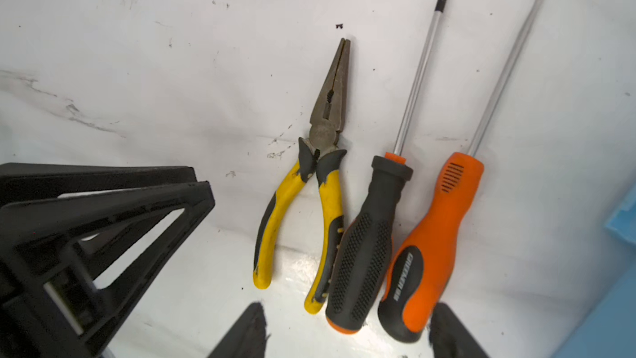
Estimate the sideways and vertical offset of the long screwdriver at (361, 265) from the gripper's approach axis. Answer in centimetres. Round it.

You'd move 1 cm right and 4 cm down.

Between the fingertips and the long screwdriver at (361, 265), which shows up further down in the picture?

The fingertips are further down in the picture.

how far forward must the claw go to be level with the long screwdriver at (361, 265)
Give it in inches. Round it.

2 in along the approach axis.

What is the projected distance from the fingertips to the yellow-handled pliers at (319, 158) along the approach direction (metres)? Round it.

Around 0.11 m to go.

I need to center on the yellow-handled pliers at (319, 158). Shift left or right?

Easy: left.

